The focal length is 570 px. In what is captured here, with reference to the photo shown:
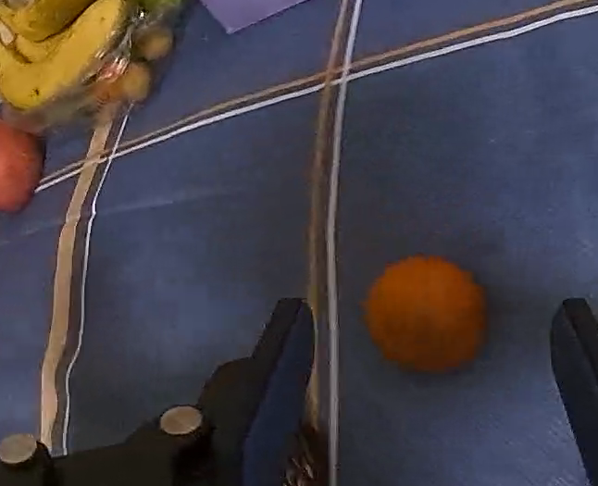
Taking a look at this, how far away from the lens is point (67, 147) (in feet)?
1.483

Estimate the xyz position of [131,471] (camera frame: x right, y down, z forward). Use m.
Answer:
(-0.026, 0.034, 0.077)

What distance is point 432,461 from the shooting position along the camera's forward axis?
0.603ft

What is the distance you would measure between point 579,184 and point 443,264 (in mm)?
55

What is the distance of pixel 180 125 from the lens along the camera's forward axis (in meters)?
0.342

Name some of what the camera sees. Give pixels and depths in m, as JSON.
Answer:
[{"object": "orange", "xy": [424, 313], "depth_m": 0.171}]

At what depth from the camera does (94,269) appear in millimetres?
354

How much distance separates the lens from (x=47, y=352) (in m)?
0.368

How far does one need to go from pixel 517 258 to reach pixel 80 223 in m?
0.306

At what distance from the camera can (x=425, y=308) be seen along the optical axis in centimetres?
17.1

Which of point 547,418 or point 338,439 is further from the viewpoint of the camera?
point 338,439

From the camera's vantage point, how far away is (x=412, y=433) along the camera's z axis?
19.1 centimetres

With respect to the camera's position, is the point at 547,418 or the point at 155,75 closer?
the point at 547,418

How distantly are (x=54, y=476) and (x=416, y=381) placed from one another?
141 mm

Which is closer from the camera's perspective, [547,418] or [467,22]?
[547,418]

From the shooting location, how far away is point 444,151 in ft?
0.703

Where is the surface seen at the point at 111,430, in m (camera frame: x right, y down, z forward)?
(-0.110, 0.107, 0.300)

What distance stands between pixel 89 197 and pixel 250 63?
158 mm
